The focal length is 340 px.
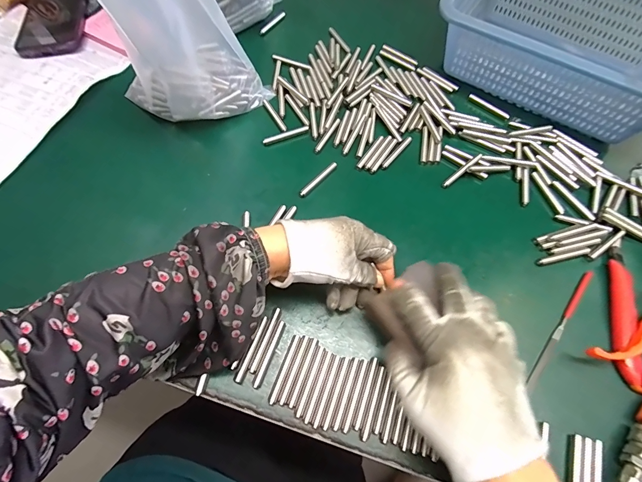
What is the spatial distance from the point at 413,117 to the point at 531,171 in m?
0.155

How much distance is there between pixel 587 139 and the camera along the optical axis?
1.507 ft

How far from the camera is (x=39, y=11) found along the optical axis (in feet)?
1.742

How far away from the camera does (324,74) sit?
0.472 m

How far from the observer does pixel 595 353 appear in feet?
0.954

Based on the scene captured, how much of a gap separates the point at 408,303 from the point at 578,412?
0.594ft

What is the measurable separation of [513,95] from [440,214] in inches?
8.88

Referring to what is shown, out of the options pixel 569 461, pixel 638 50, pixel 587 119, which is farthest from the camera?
pixel 638 50

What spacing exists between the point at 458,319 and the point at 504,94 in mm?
370

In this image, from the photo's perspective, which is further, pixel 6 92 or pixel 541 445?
pixel 6 92

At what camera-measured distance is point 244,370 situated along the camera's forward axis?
0.960 ft

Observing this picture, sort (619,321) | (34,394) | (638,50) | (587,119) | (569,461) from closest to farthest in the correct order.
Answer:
1. (34,394)
2. (569,461)
3. (619,321)
4. (587,119)
5. (638,50)

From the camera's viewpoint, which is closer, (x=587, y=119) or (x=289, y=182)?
(x=289, y=182)

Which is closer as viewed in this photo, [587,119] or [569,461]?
[569,461]

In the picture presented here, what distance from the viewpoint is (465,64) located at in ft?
1.505

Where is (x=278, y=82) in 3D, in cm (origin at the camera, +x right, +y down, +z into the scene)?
(-5.6, -21.0, 45.7)

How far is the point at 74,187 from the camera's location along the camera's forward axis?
1.367ft

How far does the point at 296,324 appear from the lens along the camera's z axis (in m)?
0.316

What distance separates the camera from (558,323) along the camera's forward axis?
1.073 feet

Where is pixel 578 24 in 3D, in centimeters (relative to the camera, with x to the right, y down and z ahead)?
(37.7, -31.7, 50.4)

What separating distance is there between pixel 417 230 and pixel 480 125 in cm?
17.7

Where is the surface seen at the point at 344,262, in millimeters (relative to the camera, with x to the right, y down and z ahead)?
(19, 18, 284)

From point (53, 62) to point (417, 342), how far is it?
56.6cm
